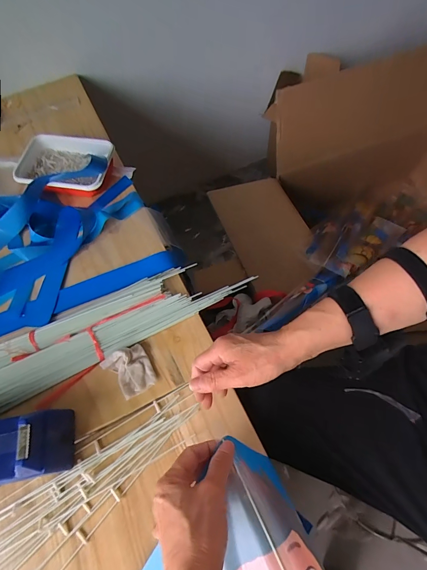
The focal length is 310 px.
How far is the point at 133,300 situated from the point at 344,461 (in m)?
0.357

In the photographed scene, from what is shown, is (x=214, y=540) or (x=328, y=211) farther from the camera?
(x=328, y=211)

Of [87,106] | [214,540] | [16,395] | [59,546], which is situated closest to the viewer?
[214,540]

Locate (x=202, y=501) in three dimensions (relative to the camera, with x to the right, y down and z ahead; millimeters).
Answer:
(-9, 176, 251)

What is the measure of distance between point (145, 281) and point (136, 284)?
0.045 ft

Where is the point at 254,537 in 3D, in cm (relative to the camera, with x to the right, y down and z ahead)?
(4.0, 24.8, 30.2)

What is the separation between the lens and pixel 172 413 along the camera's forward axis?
410 millimetres

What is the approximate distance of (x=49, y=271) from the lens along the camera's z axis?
50.6 centimetres

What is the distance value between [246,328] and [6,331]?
407mm

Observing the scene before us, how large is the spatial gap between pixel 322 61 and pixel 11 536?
4.186 feet

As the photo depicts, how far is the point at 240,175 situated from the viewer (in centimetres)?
125.1

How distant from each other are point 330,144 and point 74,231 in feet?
2.452

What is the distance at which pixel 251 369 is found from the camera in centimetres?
31.3

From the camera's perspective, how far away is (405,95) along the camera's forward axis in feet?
2.655

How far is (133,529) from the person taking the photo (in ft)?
1.183

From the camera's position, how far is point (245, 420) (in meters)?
0.412

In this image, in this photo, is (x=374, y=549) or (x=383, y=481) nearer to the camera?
(x=383, y=481)

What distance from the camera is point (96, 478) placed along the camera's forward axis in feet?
1.238

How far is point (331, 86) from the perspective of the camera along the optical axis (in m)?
0.766

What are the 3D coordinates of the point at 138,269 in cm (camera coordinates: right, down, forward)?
(-12.1, -2.5, 49.4)

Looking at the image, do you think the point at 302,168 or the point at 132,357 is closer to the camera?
the point at 132,357

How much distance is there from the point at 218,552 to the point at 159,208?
1.079 meters

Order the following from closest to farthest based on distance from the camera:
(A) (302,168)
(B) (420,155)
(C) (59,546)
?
(C) (59,546), (A) (302,168), (B) (420,155)
